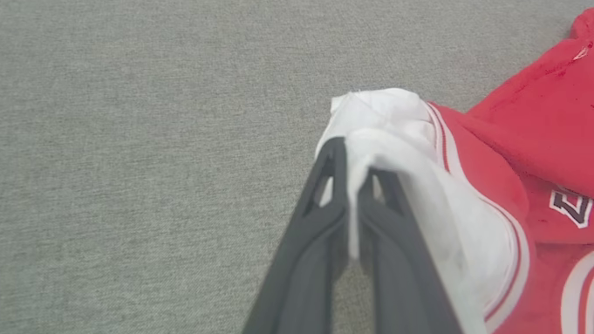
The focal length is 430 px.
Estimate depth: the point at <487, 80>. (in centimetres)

29.9

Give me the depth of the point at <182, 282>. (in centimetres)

21.0

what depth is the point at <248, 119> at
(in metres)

0.264

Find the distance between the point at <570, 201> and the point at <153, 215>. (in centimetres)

22.7

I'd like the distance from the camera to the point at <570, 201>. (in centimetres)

22.8

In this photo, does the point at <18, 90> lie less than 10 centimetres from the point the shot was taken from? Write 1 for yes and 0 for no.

0

